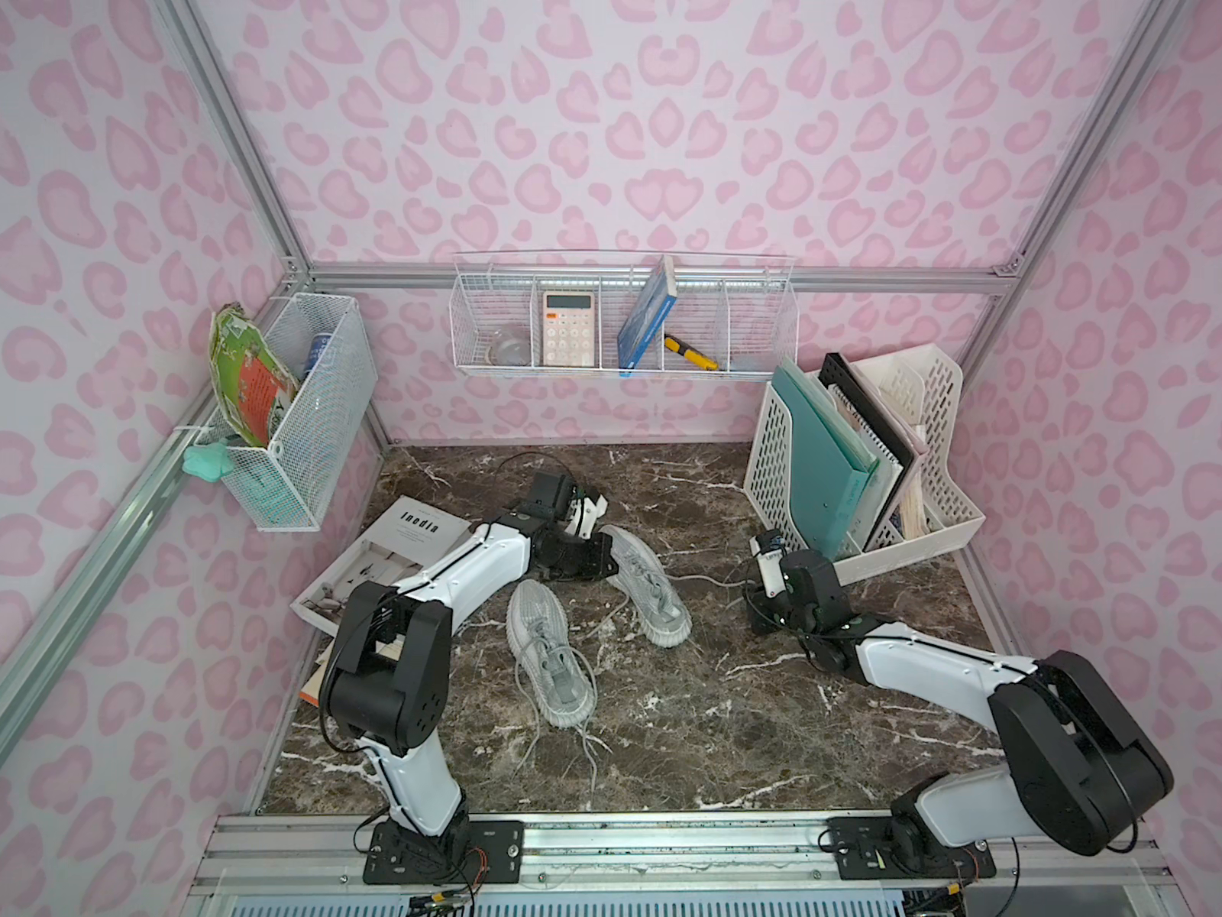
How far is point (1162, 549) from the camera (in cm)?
74.7
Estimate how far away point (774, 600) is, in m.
0.816
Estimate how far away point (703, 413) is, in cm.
122.6
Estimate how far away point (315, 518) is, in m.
0.813
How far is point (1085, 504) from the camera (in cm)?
87.2
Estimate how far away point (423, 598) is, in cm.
51.5
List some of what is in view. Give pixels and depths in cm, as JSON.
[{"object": "white plastic file organizer", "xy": [942, 510], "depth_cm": 107.8}, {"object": "white wire side basket", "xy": [291, 484], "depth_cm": 74.5}, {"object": "yellow black utility knife", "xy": [696, 356], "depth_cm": 99.3}, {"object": "black clipboard folder", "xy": [836, 371], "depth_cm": 91.0}, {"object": "white hardcover book", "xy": [412, 530], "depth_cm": 103.4}, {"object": "teal folder", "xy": [834, 465], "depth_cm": 78.5}]
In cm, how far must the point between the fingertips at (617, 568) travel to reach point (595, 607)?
10.3
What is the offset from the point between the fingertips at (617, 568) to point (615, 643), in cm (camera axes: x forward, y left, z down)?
1.7, 0.3, 12.4
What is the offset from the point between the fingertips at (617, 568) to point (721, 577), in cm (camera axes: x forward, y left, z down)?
9.5, -18.4, 2.8
